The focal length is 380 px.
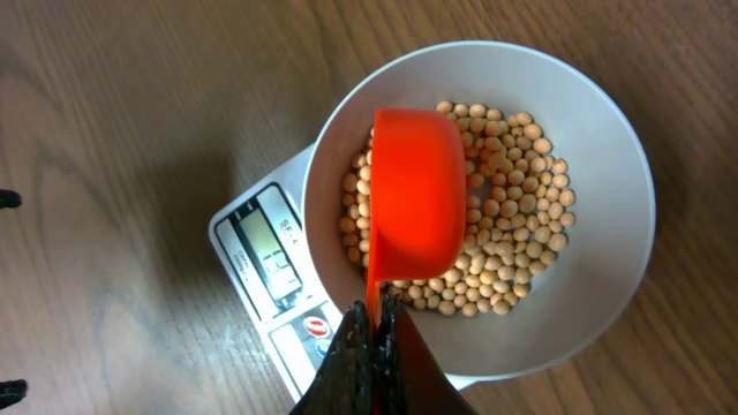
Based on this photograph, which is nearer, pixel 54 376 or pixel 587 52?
pixel 587 52

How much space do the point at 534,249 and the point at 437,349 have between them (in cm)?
6.0

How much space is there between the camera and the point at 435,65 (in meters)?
0.141

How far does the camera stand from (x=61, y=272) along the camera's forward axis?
278 mm

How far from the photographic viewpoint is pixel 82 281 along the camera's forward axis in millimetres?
274

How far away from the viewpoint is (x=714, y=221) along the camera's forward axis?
0.185m

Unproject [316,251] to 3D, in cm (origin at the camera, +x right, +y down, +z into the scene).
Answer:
(-2.0, 1.9, 15.1)

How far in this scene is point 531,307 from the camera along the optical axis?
0.155 meters

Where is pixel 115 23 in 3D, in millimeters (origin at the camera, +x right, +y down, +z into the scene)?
(-182, -132, 270)

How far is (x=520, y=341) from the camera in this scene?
0.143 meters

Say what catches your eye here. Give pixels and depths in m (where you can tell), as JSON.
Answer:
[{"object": "white bowl", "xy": [599, 150], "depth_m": 0.138}, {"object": "orange scoop", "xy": [418, 189]}, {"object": "beans", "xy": [509, 249], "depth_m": 0.160}]

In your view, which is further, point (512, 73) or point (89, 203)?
point (89, 203)

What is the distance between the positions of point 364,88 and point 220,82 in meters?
0.148

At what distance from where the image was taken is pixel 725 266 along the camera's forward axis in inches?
7.23

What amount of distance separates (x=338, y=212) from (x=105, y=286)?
0.207 meters

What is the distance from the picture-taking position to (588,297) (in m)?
0.138

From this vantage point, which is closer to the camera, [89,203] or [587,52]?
[587,52]

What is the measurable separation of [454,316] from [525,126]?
89 millimetres
